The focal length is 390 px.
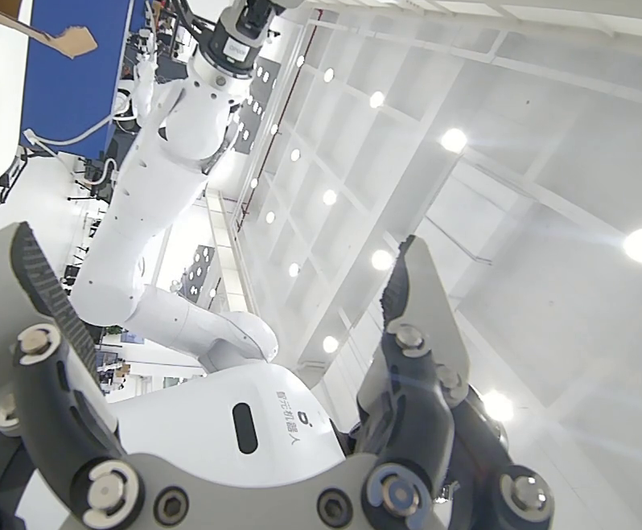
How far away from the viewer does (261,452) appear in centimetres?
46.4

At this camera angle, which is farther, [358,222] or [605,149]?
[358,222]

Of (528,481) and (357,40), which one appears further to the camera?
(357,40)

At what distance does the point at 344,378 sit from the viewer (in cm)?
626.7

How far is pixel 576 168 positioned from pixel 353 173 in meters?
3.278

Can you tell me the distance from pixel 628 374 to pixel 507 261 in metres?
1.499

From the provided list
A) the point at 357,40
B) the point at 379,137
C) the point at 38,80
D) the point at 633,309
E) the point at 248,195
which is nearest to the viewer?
the point at 38,80

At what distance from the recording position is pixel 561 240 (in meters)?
4.218

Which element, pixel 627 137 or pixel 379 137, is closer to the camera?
pixel 627 137

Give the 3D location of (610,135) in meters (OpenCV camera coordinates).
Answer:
(2.742, -1.234, 3.939)

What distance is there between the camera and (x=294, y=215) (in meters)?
7.852

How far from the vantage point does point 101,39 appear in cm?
89.8

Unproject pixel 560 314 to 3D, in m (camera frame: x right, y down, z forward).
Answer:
(2.307, 0.468, 4.136)

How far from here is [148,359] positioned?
6904mm

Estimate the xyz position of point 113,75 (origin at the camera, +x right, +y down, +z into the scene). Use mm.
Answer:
(-574, -534, 961)

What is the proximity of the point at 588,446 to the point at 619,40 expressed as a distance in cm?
377.1

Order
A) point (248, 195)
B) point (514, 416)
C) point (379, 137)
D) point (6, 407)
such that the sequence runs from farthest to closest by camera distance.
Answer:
1. point (248, 195)
2. point (379, 137)
3. point (514, 416)
4. point (6, 407)

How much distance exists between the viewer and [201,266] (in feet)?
26.963

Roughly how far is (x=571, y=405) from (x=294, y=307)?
4513 millimetres

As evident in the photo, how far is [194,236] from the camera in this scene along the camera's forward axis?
8.065 metres

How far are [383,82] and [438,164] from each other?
2.031 m

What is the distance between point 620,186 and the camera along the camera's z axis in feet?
12.589

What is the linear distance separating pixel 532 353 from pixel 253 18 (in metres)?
4.638
